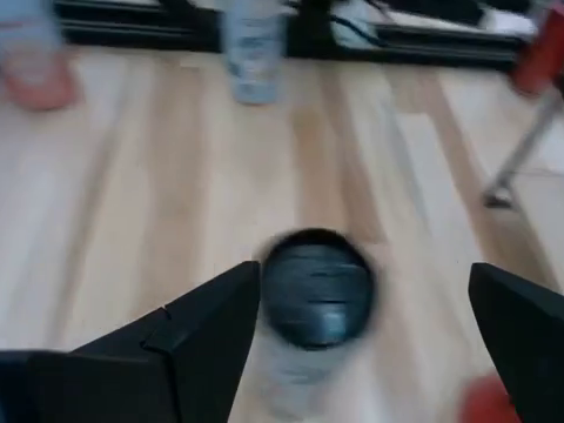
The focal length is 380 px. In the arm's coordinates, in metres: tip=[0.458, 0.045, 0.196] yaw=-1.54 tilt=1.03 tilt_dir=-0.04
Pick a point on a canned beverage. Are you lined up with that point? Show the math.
Canned beverage: at (317, 274)
Spot straight below the gripper: (343, 335)
Offset right in the picture ≈ -0.011 m
Offset up in the picture ≈ 0.024 m
Picture right, in the arm's axes = (cos(yaw), sin(yaw)) = (cos(-1.54), sin(-1.54)) = (0.031, -1.000)
Picture up, in the arm's axes = (-sin(yaw), cos(yaw)) = (1.000, 0.031)
Move = offset right · picture right + offset up · picture up = -0.011 · (0.031, -1.000) + 0.024 · (1.000, 0.031) = (0.024, 0.012) m
Target = tip + move = (0.458, 0.045) + (0.024, 0.012) = (0.482, 0.057) m
Distance to move = √(0.024² + 0.012²) = 0.027 m
Lined up (within 0.02 m)? 0.027 ≥ 0.02, so no
